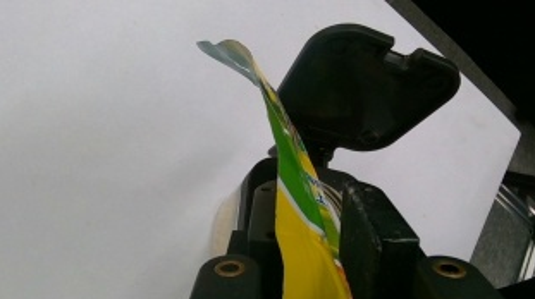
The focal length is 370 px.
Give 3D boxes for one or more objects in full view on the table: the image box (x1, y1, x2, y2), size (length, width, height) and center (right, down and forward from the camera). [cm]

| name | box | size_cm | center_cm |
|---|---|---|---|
| black plastic lid container | [279, 24, 459, 165] | [6.9, 2.0, 15.9] | [2.5, -0.3, 21.9] |

